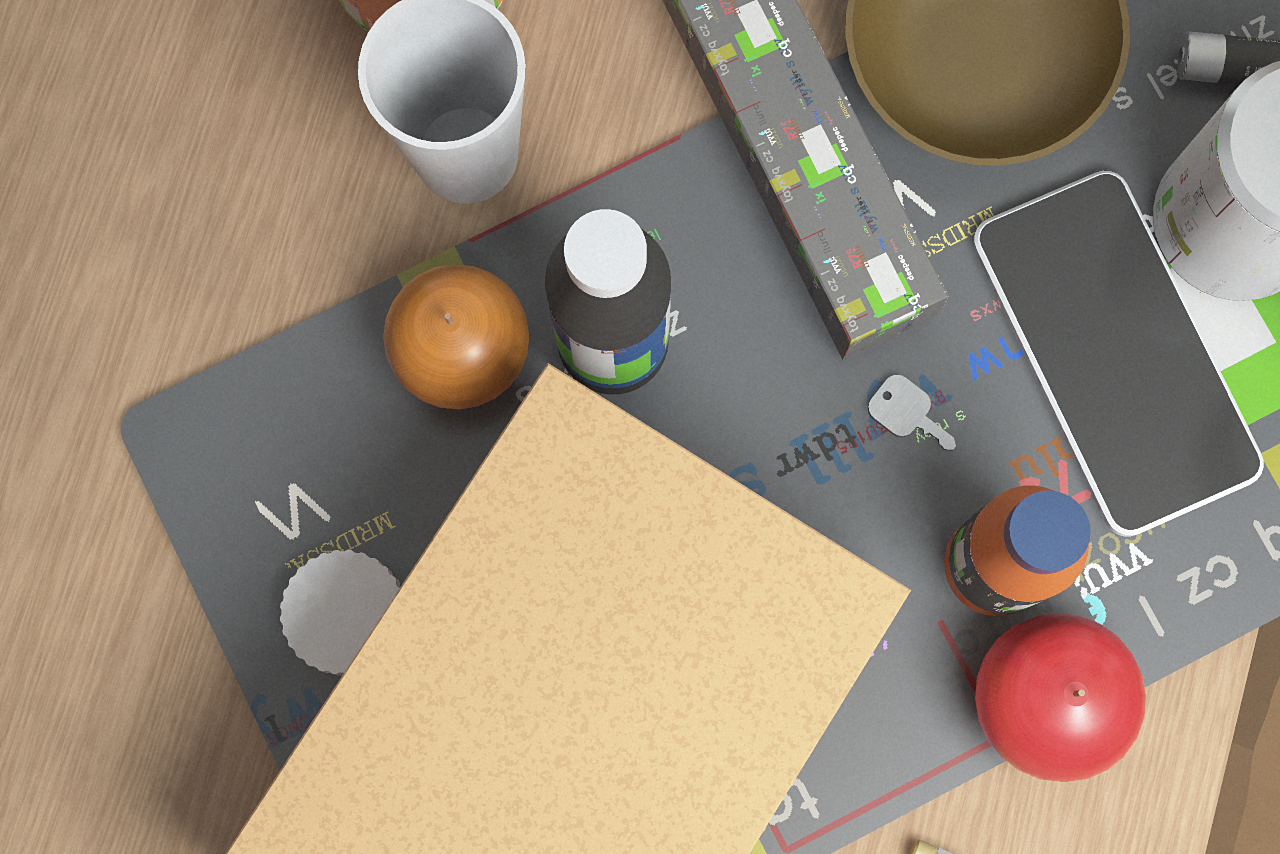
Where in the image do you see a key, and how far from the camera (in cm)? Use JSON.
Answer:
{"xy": [906, 411], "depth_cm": 87.0}

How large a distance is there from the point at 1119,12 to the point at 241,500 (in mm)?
435

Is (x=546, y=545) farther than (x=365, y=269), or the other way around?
(x=365, y=269)

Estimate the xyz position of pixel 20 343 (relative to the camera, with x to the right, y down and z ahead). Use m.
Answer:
(-0.272, -0.037, 0.884)

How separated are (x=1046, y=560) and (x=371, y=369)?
30.9cm

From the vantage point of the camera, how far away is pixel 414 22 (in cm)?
81.0

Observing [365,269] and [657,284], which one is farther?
[365,269]

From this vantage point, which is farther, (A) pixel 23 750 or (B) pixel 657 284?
(A) pixel 23 750

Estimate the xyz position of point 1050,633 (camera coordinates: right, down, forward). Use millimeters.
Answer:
(164, 83, 804)

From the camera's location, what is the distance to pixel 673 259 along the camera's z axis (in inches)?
34.88

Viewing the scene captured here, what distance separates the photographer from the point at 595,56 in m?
0.905

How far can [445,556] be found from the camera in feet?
2.541

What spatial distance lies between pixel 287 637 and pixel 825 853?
243 mm

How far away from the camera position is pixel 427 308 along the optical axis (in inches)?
32.53

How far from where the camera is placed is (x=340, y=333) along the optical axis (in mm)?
881

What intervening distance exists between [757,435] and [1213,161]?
221 millimetres

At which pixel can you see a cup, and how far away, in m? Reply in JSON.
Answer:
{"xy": [448, 92], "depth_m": 0.879}

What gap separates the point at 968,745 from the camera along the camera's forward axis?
0.849 m

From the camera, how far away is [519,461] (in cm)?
78.1
